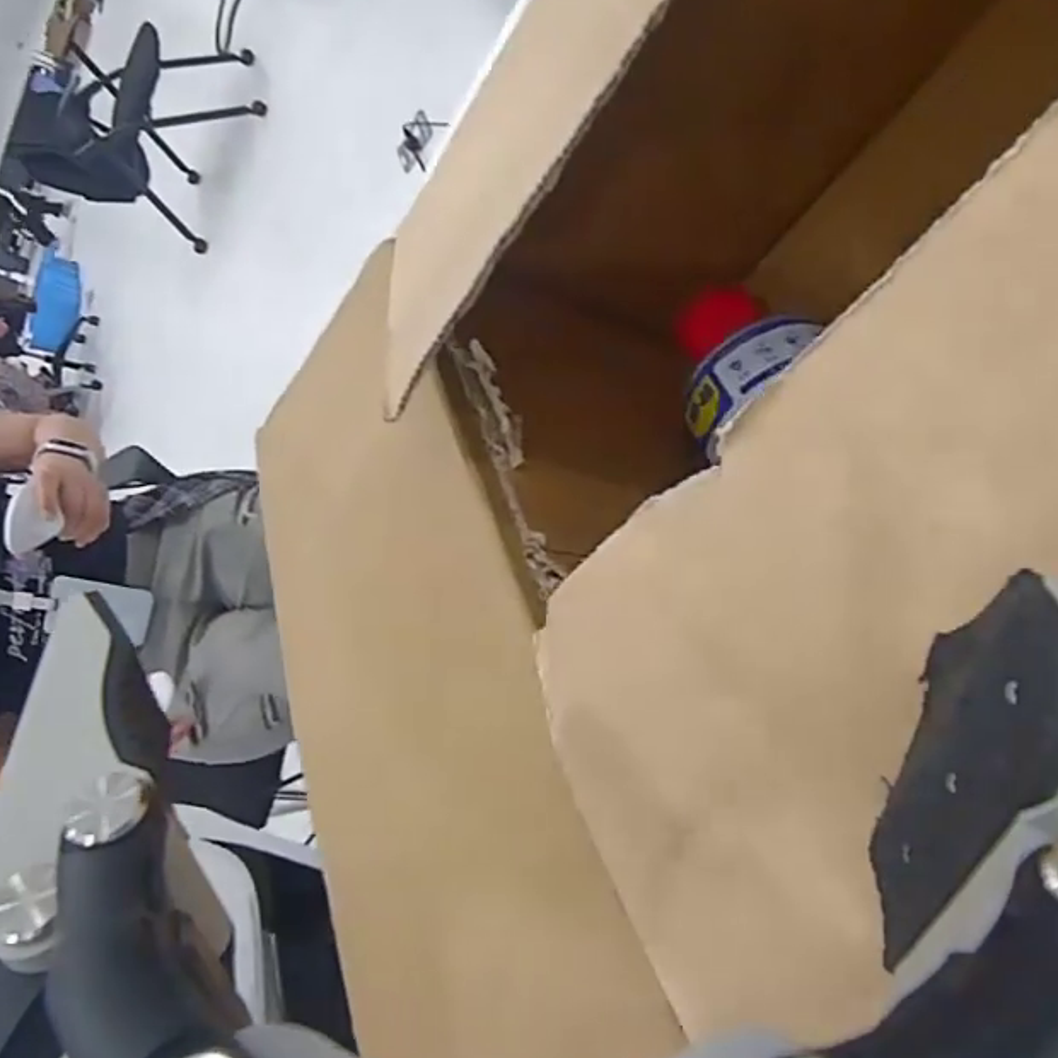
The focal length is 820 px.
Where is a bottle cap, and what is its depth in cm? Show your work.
Pixel: (715, 319)
Edges: (678, 342), (748, 293)
Size in pixels = sqrt((748 - 678)**2 + (342 - 293)**2) = 85 px
Physical size ~ 3.3 cm
Distance from the camera = focal length * physical size / size in pixels = 820 * 3.3 / 85 = 31.8 cm
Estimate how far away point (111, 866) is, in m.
0.078
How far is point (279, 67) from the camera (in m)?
2.743
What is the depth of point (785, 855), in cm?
14.4
